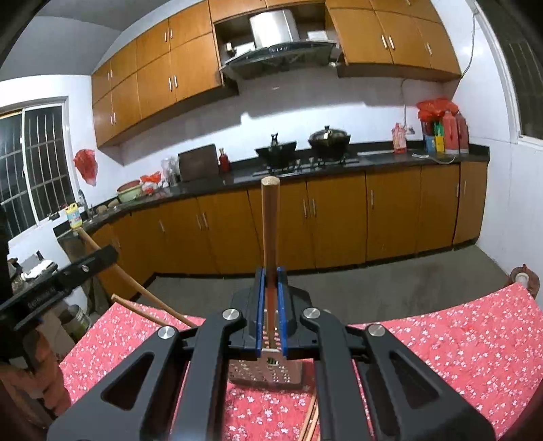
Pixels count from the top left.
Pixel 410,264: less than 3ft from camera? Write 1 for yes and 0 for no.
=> 0
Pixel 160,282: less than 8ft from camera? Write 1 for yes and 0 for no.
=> 1
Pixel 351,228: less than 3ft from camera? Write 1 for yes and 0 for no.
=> 0
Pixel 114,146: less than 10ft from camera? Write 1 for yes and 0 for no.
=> 1
